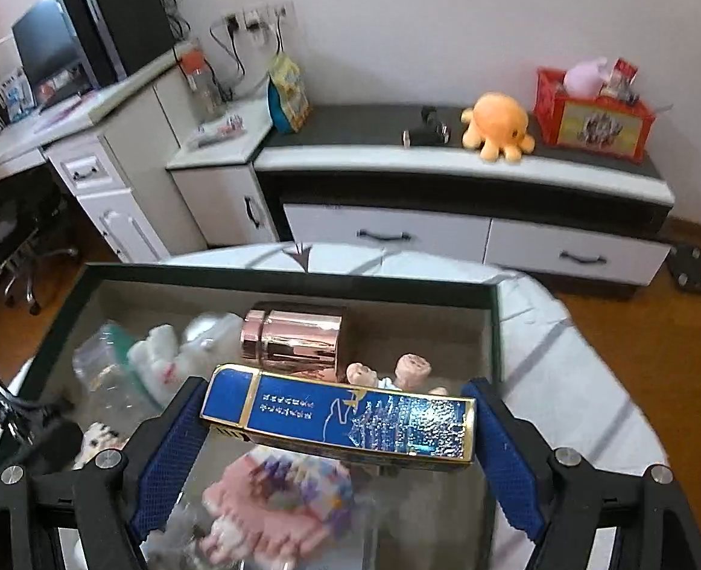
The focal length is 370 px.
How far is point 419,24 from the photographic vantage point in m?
0.867

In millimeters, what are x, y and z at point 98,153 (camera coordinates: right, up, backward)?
(-661, 349, -774)

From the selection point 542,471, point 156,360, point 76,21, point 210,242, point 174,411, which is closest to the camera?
point 542,471

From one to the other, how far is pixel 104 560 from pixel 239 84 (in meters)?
1.339

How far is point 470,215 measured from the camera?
0.892 meters

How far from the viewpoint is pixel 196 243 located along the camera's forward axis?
1202mm

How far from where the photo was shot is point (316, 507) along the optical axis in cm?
11.5

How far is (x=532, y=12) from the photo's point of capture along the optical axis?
74.4cm

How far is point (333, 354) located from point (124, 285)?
170 millimetres

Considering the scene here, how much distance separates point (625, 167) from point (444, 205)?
54.6cm

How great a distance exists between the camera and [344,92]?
1.092 m

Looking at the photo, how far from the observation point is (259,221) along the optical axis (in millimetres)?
1105

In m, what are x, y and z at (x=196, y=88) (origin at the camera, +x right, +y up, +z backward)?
(-0.492, 0.640, -1.013)

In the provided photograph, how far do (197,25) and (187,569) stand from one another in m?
1.371

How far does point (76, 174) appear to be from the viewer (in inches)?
33.14

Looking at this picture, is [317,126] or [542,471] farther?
[317,126]

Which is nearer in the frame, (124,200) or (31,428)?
(31,428)

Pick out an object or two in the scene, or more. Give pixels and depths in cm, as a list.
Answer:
- rose-gold jar (296, 339): 17.9 cm
- pink doll (275, 511): 11.3 cm
